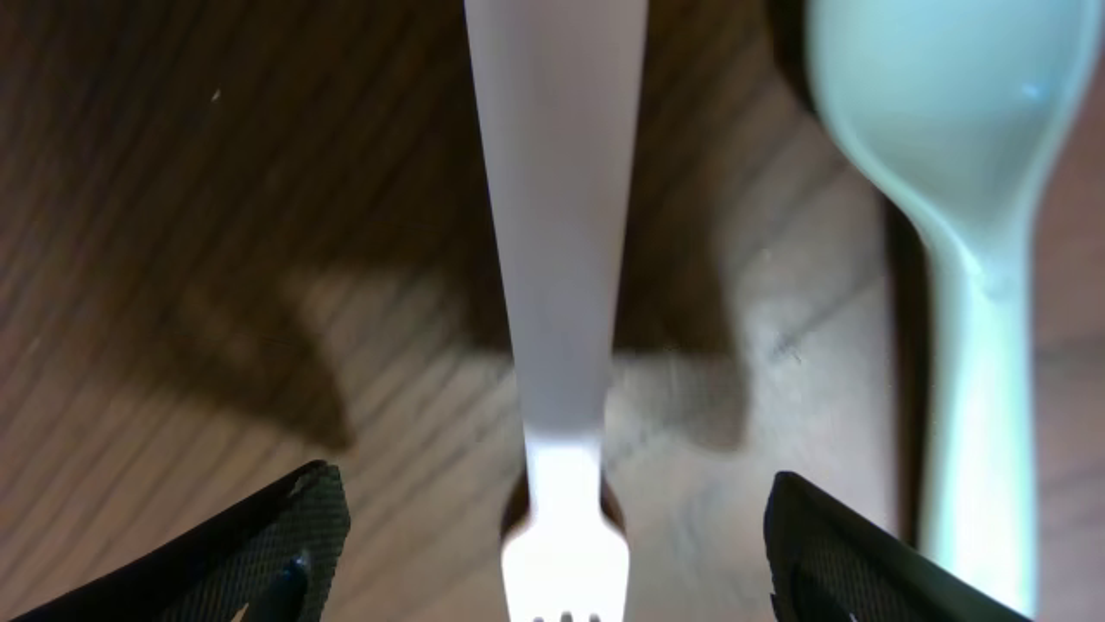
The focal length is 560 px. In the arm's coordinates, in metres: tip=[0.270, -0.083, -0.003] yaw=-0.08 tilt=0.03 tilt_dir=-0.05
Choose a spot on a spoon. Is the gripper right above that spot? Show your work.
Spoon: at (950, 78)
Where the gripper would land: (545, 493)
Gap right in the image ≈ 0.053 m
Gap up in the image ≈ 0.068 m
Image right, in the arm's axes = (cos(yaw), sin(yaw)) = (cos(-0.08), sin(-0.08)) = (0.997, -0.080)
Image up, in the arm's axes = (-sin(yaw), cos(yaw)) = (0.080, 0.997)
Move = gap right · image right + gap up · image up = 0.053 · (0.997, -0.080) + 0.068 · (0.080, 0.997) = (0.058, 0.064) m
New position = tip + move = (0.270, -0.083) + (0.058, 0.064) = (0.328, -0.019) m
Distance to move = √(0.058² + 0.064²) = 0.086 m
Lined up (within 0.02 m)? 0.086 ≥ 0.02, so no
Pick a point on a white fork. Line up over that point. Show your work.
White fork: at (558, 49)
Where the gripper would land: (545, 493)
Gap right in the image ≈ 0.002 m
Gap up in the image ≈ 0.071 m
Image right, in the arm's axes = (cos(yaw), sin(yaw)) = (cos(-0.08), sin(-0.08)) = (0.997, -0.080)
Image up, in the arm's axes = (-sin(yaw), cos(yaw)) = (0.080, 0.997)
Move = gap right · image right + gap up · image up = 0.002 · (0.997, -0.080) + 0.071 · (0.080, 0.997) = (0.008, 0.071) m
New position = tip + move = (0.270, -0.083) + (0.008, 0.071) = (0.278, -0.012) m
Distance to move = √(0.008² + 0.071²) = 0.071 m
Lined up before the move (within 0.02 m)? 0.071 ≥ 0.02, so no
